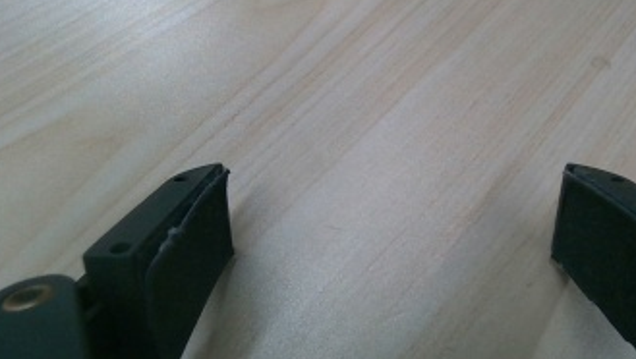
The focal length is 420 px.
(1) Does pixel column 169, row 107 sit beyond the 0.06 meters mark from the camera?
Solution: Yep
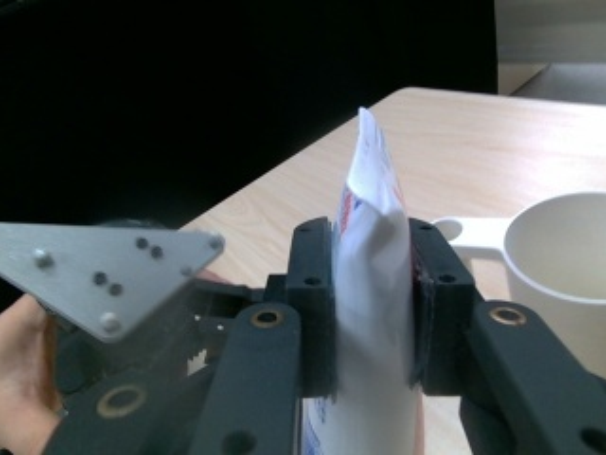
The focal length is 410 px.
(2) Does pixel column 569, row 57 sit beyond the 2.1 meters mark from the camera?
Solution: Nope
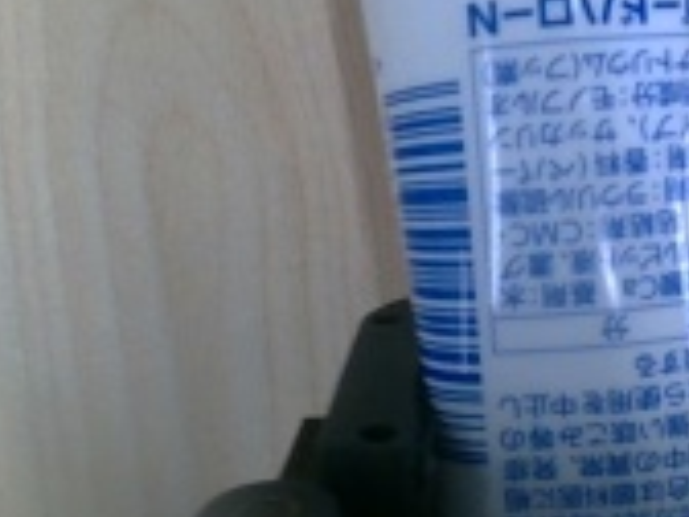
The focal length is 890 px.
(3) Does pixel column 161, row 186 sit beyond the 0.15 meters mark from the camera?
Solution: Nope
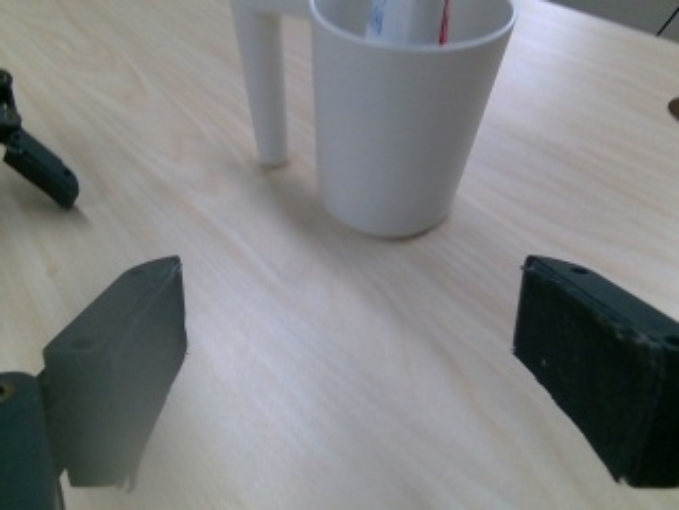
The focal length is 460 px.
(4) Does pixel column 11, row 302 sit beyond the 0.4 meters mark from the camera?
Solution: Nope
